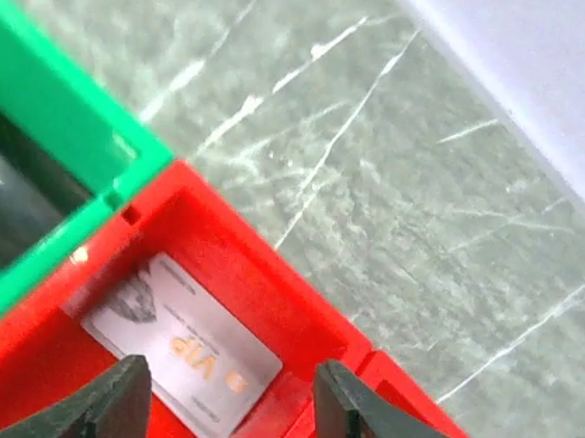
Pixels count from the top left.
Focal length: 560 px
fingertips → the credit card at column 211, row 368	14.3 cm
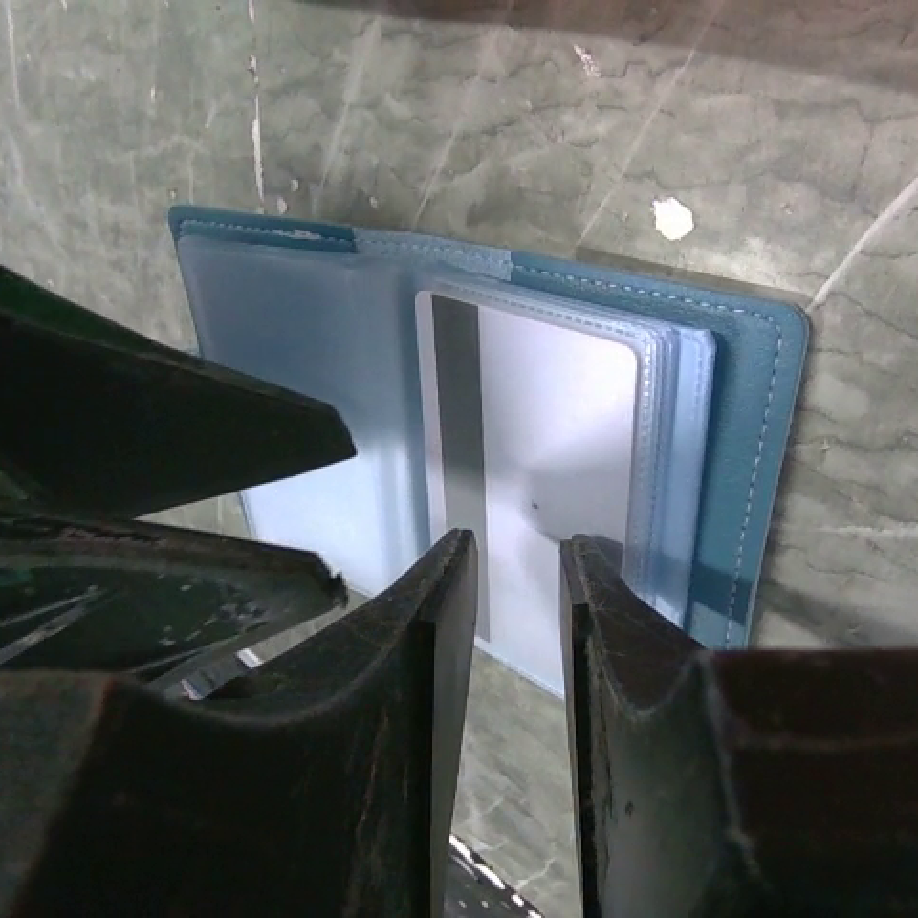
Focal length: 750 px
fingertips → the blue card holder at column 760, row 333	5.9 cm
